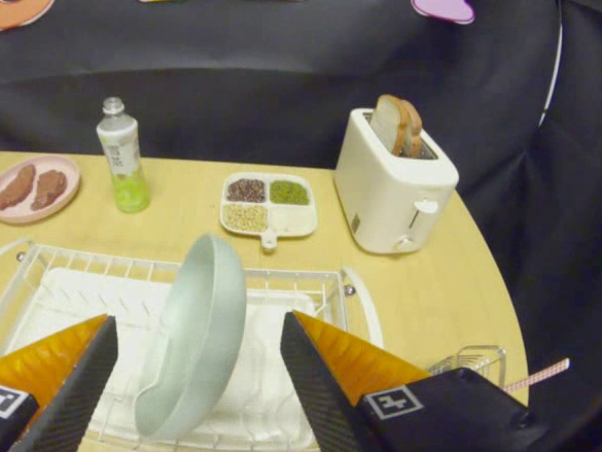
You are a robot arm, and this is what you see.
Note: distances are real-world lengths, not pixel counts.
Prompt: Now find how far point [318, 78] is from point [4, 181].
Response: 70.9 centimeters

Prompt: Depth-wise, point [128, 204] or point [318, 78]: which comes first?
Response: point [128, 204]

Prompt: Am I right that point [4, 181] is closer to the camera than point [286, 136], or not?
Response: yes

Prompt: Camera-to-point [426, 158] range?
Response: 47.3 centimeters

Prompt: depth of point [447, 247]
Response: 56.0 centimeters

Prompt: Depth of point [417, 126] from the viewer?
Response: 44.6 centimeters

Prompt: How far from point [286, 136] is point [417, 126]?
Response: 35.3 centimeters

